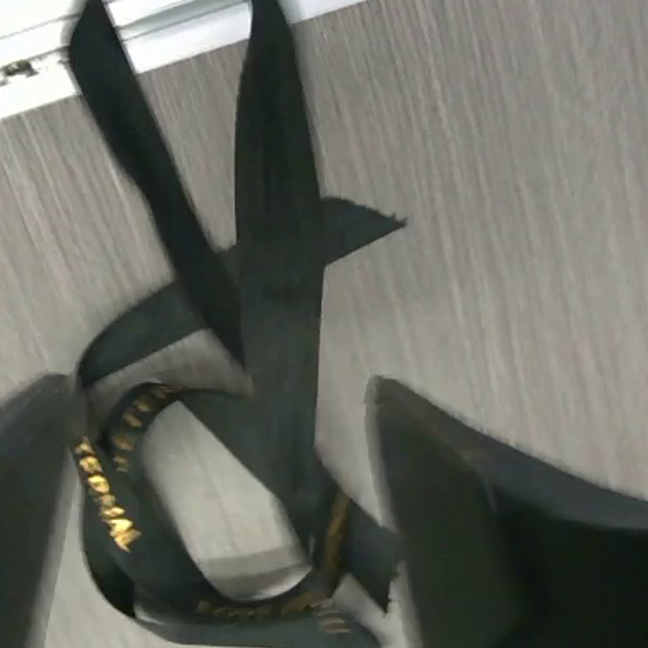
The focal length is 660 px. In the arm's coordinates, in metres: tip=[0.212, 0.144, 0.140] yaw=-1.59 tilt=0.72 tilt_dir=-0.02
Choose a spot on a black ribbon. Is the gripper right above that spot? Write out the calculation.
Black ribbon: pixel (255, 295)
Spot straight below the gripper: (223, 311)
Gap right in the picture ~ 0.013 m
Gap up in the picture ~ 0.007 m
Picture right, in the arm's axes = (cos(yaw), sin(yaw)) = (cos(-1.59), sin(-1.59)) = (-0.019, -1.000)
Picture up, in the arm's axes = (-sin(yaw), cos(yaw)) = (1.000, -0.019)
Move = gap right * picture right + gap up * picture up = 0.013 * (-0.019, -1.000) + 0.007 * (1.000, -0.019) = (0.007, -0.013) m
Goal = tip + move = (0.212, 0.144) + (0.007, -0.013) = (0.219, 0.131) m
Distance to move = sqrt(0.007**2 + (-0.013)**2) = 0.015 m
Lined up (within 0.02 m)? 0.015 < 0.02, so yes
